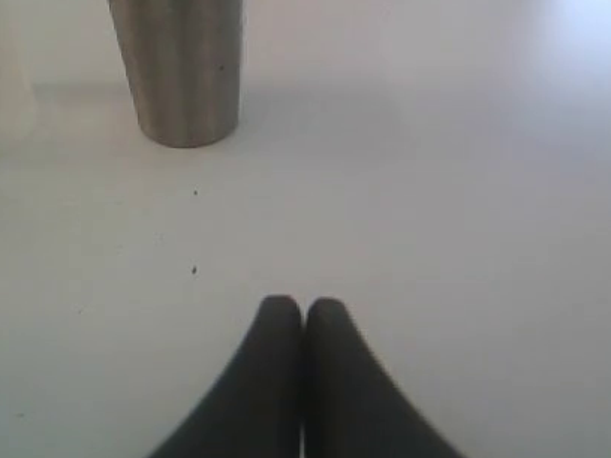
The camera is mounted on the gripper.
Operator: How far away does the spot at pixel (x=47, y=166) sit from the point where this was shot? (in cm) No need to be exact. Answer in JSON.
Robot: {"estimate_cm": 41}
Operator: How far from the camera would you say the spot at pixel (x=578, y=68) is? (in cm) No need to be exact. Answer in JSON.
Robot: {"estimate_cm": 50}
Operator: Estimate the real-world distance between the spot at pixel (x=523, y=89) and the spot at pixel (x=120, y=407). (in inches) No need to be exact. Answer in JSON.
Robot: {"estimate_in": 13}
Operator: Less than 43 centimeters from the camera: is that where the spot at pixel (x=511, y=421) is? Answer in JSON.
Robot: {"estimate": true}
